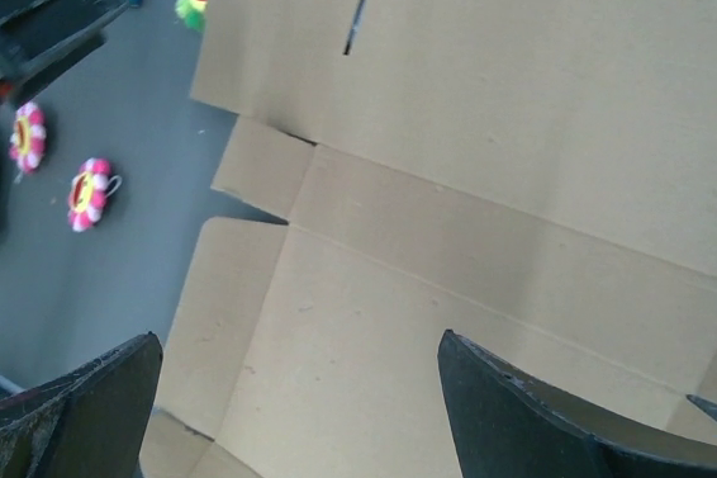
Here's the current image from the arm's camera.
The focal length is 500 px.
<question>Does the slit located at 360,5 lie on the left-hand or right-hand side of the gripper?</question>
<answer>right</answer>
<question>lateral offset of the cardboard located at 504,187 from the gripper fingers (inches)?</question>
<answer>4.7 in to the right</answer>
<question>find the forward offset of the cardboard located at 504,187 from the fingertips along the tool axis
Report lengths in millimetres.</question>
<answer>150 mm</answer>
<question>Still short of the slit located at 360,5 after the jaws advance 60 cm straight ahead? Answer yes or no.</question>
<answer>no</answer>
